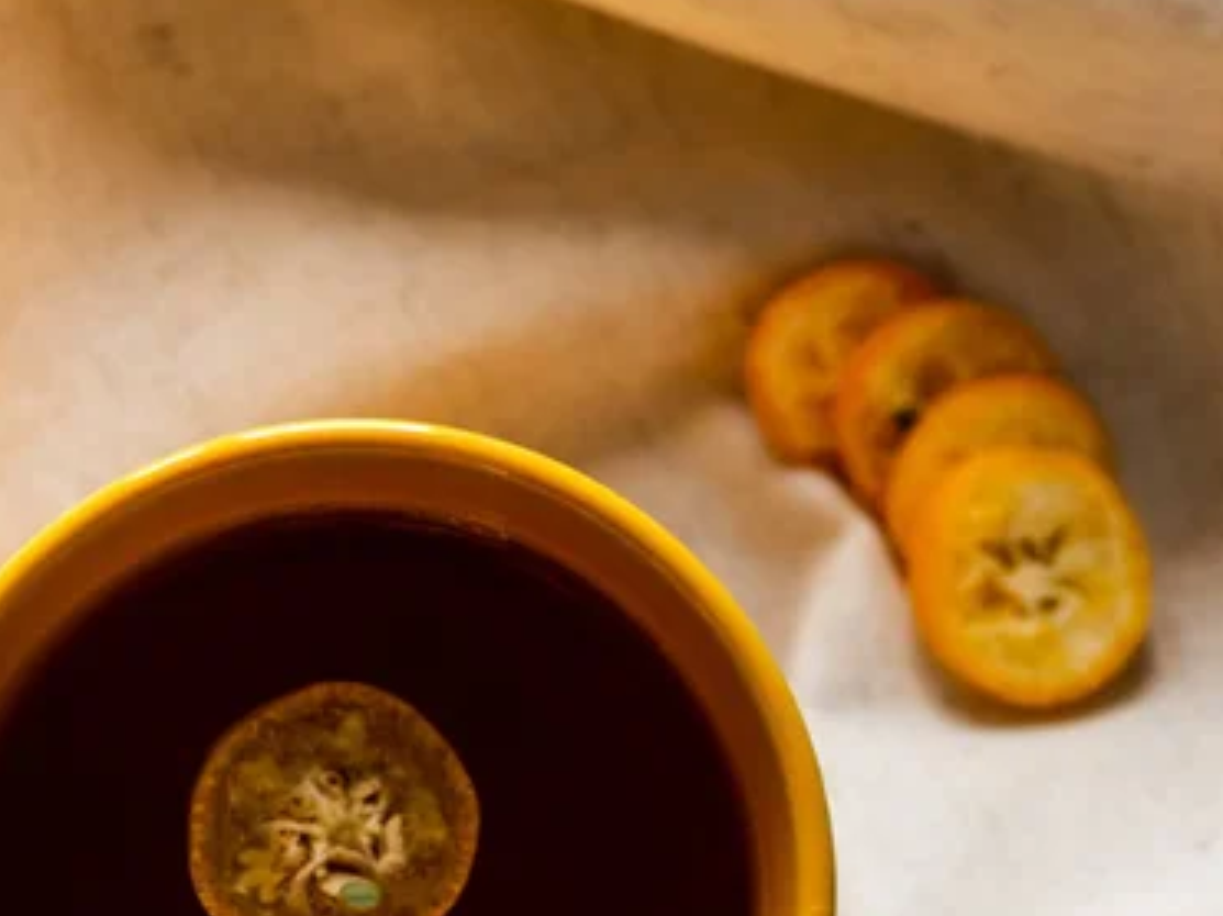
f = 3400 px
The photo places the dried citrus slice at pixel column 331, row 828 at a depth of 33.0 centimetres.
The segment joining the spot at pixel column 891, row 584 and the dried citrus slice at pixel column 331, row 828 has a length of 6.9 centimetres.
From where the picture was taken, the spot at pixel column 90, row 436 is about 35.6 centimetres away.
From where the picture was taken, the spot at pixel column 159, row 891 is about 33.0 centimetres away.
Relative to the camera, the spot at pixel column 865, row 644 sits at a depth of 35.3 centimetres.
The spot at pixel column 891, row 584 sits 35.6 centimetres from the camera.
